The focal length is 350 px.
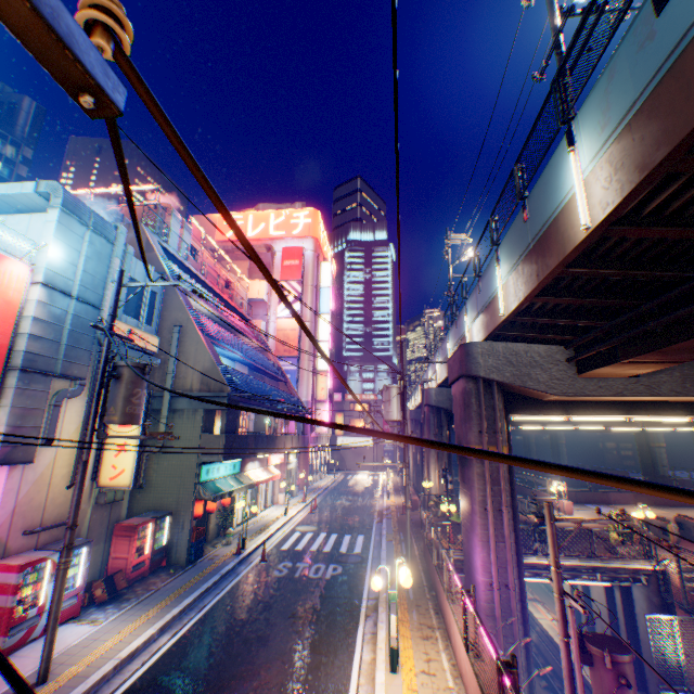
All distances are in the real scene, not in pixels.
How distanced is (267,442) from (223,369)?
6245mm

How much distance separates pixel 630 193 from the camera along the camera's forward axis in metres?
5.70

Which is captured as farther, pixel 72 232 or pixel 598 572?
pixel 598 572

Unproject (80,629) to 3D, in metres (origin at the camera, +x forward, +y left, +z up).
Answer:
(9.77, 7.50, -7.96)

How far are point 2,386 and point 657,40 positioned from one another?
15198mm

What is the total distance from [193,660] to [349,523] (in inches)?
597

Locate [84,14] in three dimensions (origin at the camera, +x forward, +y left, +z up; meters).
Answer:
(0.84, 0.64, 0.80)

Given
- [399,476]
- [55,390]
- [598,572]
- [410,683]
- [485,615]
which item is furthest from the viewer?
[399,476]

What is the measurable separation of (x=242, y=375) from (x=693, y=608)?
74.4ft

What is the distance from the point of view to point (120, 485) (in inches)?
468

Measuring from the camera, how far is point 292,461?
30.1 m

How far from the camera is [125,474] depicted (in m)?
12.0

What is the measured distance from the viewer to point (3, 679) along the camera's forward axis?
7.77m

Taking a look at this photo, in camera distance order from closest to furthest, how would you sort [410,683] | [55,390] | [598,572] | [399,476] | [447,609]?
[410,683]
[447,609]
[55,390]
[598,572]
[399,476]

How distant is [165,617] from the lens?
10.5 m

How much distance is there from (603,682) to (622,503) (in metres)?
28.8

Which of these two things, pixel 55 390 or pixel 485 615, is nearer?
pixel 55 390

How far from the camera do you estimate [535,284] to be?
925 cm

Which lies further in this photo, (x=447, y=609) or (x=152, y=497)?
(x=152, y=497)

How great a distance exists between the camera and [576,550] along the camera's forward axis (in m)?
16.8

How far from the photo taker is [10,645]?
8586 mm

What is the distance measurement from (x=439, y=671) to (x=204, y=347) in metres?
14.9

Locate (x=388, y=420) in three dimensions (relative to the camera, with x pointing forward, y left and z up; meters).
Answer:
(16.38, -1.97, -3.45)
